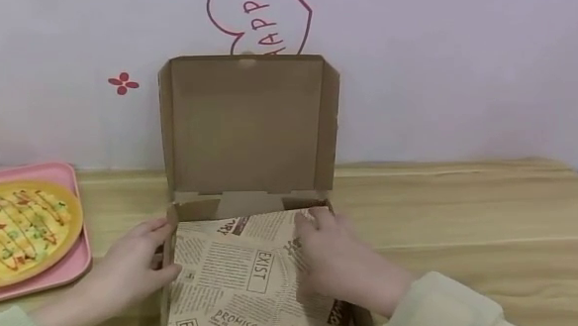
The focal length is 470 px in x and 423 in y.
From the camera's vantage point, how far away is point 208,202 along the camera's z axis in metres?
0.551

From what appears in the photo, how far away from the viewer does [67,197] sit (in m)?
0.542

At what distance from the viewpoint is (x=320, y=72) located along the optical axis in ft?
1.802

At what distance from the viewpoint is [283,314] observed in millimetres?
463

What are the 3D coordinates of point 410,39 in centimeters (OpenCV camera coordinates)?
(13.5, -15.5, 55.3)

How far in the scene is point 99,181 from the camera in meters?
0.591

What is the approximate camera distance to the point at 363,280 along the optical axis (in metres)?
0.371

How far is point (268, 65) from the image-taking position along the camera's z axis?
537 millimetres

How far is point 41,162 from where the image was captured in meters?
0.593

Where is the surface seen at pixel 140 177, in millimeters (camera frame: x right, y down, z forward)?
(-199, 22, 612)

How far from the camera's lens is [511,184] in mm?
662

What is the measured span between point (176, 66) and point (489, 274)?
422 millimetres

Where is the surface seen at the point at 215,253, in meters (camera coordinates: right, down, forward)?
(-0.081, 0.111, 0.512)
